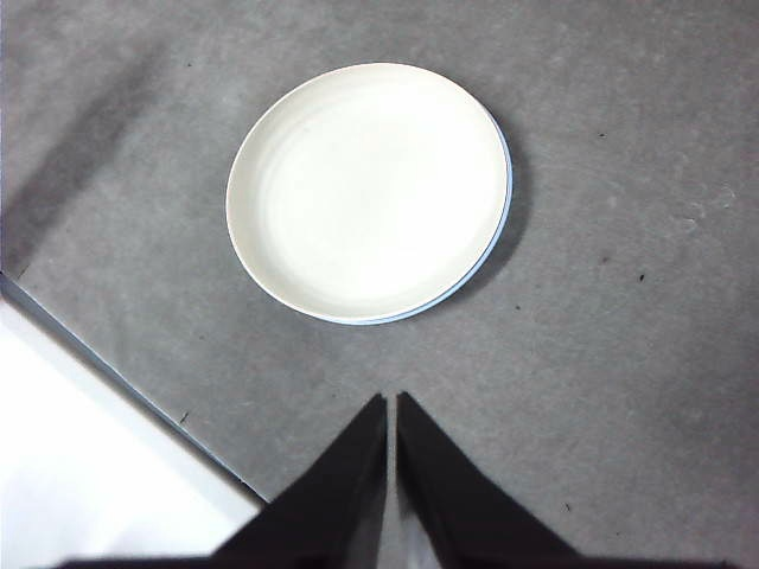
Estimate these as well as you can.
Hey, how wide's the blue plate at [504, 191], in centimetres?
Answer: It's about 21.2 centimetres across.
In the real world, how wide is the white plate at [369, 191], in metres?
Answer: 0.212 metres wide.
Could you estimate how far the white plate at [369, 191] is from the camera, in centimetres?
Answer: Estimated at 40.6 centimetres.
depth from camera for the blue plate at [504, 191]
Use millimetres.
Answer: That's 360 millimetres.
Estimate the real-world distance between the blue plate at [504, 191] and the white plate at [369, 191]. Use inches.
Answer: 4.1 inches
